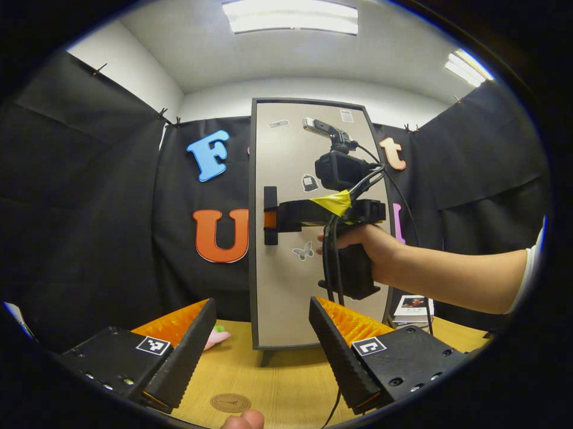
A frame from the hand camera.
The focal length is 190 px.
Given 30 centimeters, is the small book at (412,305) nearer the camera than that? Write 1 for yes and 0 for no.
0
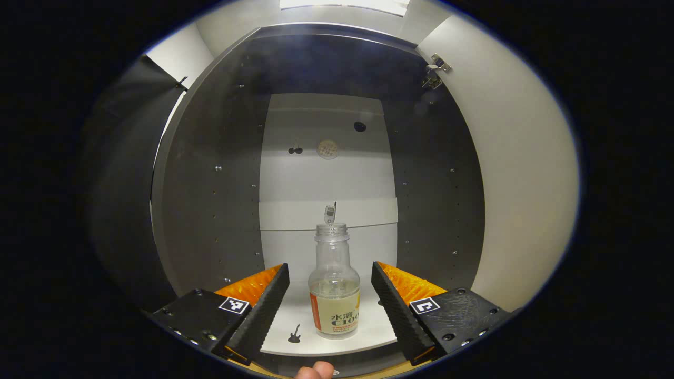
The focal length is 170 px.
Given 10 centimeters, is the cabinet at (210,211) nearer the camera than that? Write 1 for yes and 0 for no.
0
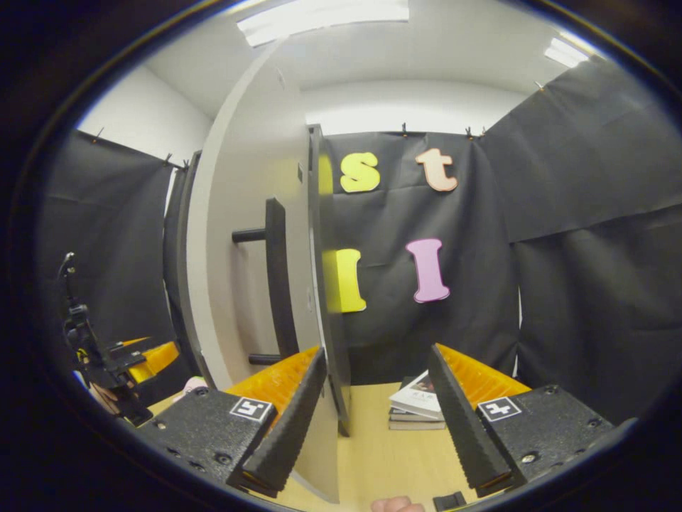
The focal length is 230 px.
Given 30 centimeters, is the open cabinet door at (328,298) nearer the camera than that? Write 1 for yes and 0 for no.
0
